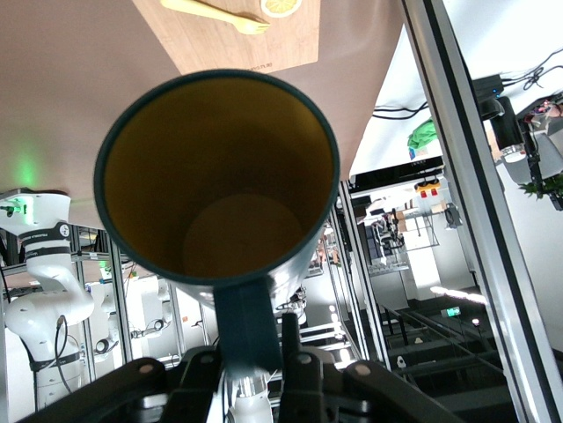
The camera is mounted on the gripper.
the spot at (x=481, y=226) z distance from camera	15.3 in.
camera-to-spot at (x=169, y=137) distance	5.5 in.
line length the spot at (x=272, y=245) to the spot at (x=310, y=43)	19.4 in.
